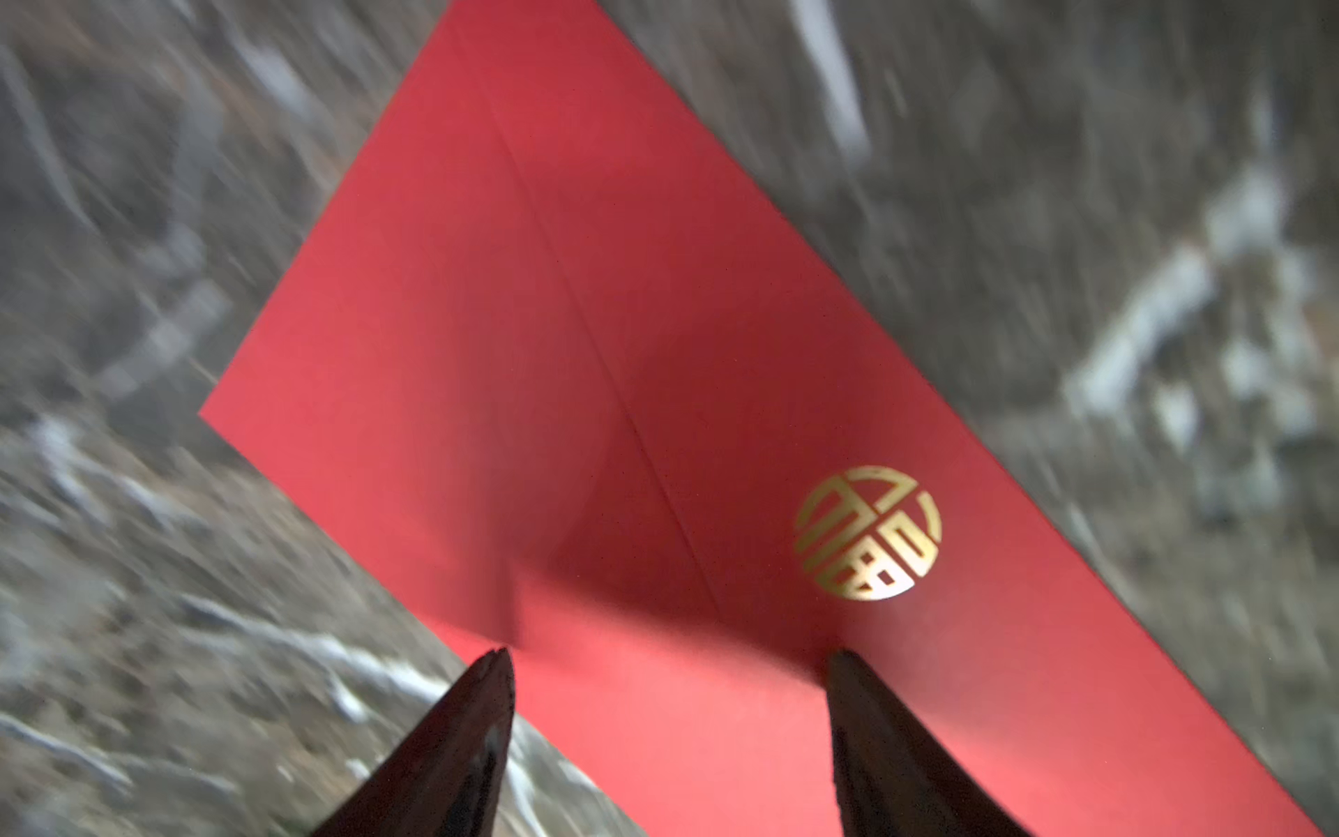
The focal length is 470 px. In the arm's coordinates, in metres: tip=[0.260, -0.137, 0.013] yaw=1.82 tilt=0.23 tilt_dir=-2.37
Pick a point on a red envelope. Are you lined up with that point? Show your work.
Red envelope: pixel (651, 362)
Where the gripper would land: (660, 655)
Gap right in the image ≈ -0.002 m
Gap up in the image ≈ 0.058 m
Image right, in the arm's axes = (cos(yaw), sin(yaw)) = (cos(1.82), sin(1.82)) = (-0.247, 0.969)
Image up, in the arm's axes = (-sin(yaw), cos(yaw)) = (-0.969, -0.247)
Move = gap right · image right + gap up · image up = -0.002 · (-0.247, 0.969) + 0.058 · (-0.969, -0.247) = (-0.056, -0.016) m
New position = tip + move = (0.260, -0.137) + (-0.056, -0.016) = (0.204, -0.153) m
Distance to move = √((-0.056)² + (-0.016)²) = 0.058 m
Lined up (within 0.02 m)? 0.058 ≥ 0.02, so no
